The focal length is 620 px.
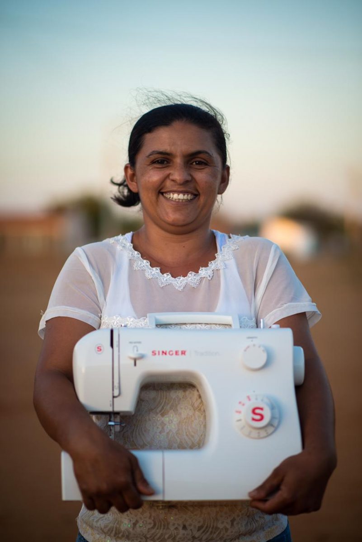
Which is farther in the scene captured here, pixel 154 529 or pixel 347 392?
pixel 347 392

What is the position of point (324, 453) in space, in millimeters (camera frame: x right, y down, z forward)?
(396, 505, 1724)

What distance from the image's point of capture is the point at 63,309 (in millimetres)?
1966

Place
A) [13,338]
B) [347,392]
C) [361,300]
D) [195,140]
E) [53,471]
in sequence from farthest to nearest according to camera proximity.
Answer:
[361,300] → [13,338] → [347,392] → [53,471] → [195,140]

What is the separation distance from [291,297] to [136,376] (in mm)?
586

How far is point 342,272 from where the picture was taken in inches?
1117

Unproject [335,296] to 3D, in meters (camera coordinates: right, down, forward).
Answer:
(4.69, 0.76, 18.94)

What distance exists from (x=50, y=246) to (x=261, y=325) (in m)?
46.3

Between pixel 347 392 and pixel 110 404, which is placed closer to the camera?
pixel 110 404

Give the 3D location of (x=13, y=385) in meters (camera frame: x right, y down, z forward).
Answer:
(-2.17, 1.49, 8.09)

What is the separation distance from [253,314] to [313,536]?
122 inches

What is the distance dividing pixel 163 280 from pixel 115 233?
1328 inches

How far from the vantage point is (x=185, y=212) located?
85.4 inches

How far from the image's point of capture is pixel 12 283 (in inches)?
880

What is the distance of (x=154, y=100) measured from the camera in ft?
8.21

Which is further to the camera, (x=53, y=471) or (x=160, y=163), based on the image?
(x=53, y=471)

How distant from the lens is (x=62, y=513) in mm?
4797

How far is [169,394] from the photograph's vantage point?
1953 mm

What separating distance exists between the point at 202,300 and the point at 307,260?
37.8m

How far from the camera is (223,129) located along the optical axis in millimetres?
2424

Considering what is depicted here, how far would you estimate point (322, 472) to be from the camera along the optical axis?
5.57ft

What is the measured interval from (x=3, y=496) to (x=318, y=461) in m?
3.96

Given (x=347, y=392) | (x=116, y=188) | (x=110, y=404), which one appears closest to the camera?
(x=110, y=404)
